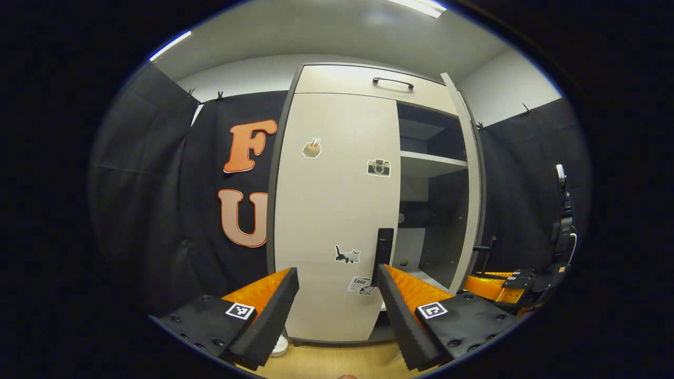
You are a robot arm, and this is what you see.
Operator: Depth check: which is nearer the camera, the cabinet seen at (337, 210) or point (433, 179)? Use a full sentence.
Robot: Comparing how far the cabinet seen at (337, 210) and point (433, 179) are from the camera, the nearer is the cabinet seen at (337, 210).
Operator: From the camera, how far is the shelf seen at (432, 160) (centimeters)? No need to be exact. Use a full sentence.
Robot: The shelf seen at (432, 160) lies at roughly 38 cm from the camera.
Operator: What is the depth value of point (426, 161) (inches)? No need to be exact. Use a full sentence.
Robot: Point (426, 161) lies at roughly 16 in from the camera.
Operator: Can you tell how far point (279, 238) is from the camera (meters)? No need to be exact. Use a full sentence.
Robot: From where the picture was taken, point (279, 238) is about 0.32 m away.
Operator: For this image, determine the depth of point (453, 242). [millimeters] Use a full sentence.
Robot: The estimated depth of point (453, 242) from the camera is 416 mm.
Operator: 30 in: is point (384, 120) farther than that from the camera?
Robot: No
